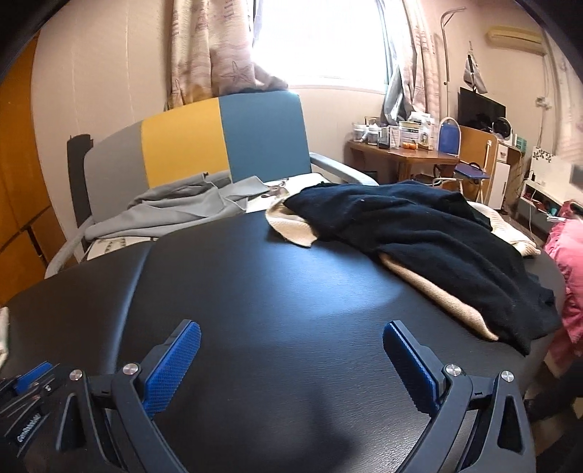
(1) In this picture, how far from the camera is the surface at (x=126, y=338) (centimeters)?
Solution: Looks like 24.4 cm.
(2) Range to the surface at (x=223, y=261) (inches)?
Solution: 14.4 in or so.
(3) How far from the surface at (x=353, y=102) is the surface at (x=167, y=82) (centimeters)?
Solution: It's about 110.7 cm.
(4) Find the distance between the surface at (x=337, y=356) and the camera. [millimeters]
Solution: I'd estimate 220 mm.
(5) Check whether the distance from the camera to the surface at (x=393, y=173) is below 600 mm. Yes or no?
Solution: no
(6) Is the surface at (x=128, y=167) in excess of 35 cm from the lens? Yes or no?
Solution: yes
